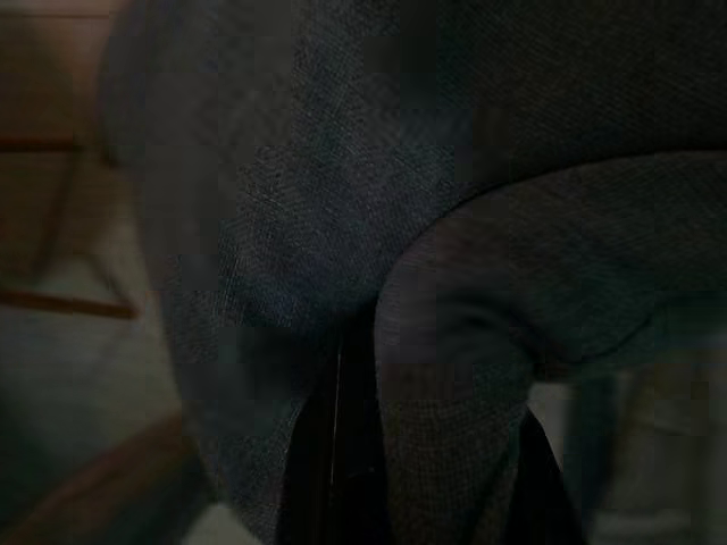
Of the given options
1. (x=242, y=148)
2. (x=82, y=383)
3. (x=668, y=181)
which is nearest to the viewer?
(x=668, y=181)

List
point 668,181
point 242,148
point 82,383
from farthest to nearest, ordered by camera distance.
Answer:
point 82,383, point 242,148, point 668,181

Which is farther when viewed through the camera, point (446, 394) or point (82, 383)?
point (82, 383)

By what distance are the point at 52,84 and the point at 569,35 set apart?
3.459 feet

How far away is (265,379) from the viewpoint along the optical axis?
0.316 feet

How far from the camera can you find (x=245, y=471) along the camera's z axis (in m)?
0.103

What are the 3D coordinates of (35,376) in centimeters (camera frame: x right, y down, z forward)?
(-61.5, 20.6, 85.9)

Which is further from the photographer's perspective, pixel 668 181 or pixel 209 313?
pixel 209 313

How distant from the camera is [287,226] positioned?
82 mm

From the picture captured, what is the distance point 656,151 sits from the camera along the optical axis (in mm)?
63

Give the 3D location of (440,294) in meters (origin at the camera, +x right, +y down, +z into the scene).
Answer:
(0.011, 0.004, 0.066)

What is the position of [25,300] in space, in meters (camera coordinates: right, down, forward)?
(-0.651, 0.065, 0.881)

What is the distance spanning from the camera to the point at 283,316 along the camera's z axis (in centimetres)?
8.9

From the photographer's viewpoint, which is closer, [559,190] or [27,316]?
[559,190]

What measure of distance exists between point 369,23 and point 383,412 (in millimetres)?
57

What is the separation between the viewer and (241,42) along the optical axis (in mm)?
81

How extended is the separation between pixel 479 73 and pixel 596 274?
33 millimetres

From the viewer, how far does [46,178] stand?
2.920 feet

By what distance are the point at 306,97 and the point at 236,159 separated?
0.060ft

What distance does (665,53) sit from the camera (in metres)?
0.060

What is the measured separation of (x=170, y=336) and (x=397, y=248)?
0.059 meters

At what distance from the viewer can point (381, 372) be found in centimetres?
6.7

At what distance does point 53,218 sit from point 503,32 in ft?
3.355
